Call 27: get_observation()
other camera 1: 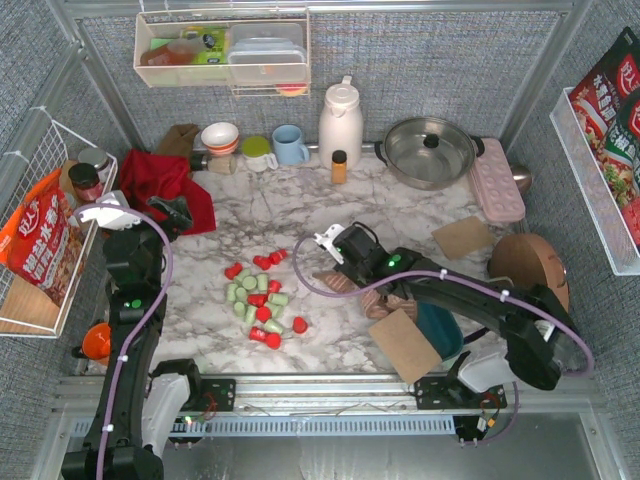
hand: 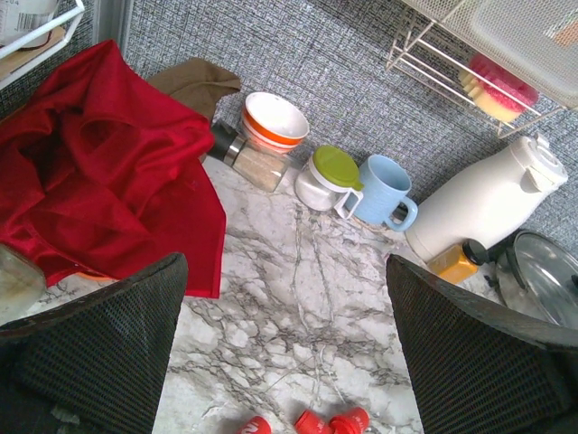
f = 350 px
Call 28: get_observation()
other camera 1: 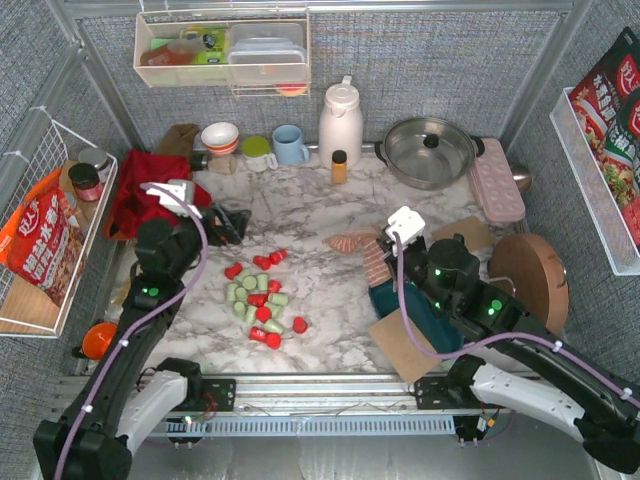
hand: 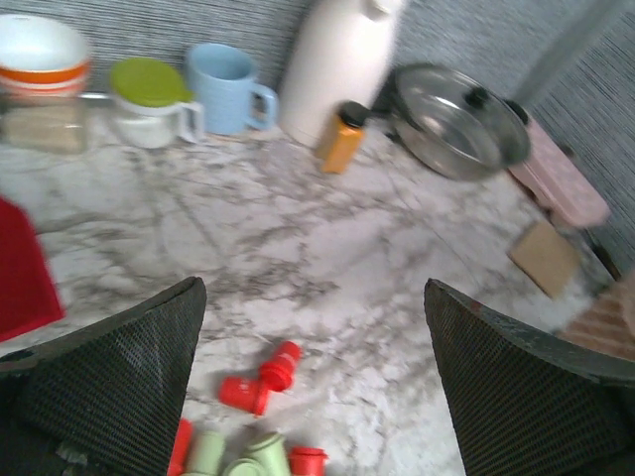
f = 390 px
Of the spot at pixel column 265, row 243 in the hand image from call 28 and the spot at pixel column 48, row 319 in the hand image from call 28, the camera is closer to the spot at pixel column 48, row 319 in the hand image from call 28.
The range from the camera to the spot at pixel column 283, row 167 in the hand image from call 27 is 54.9 centimeters.
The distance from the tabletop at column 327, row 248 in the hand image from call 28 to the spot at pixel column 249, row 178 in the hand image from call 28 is 14.5 centimeters.
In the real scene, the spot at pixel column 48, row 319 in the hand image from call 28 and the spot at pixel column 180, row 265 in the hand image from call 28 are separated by 13.0 centimeters, point to point.
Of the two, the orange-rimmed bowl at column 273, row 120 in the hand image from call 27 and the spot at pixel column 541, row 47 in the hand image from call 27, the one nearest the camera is the spot at pixel column 541, row 47 in the hand image from call 27.
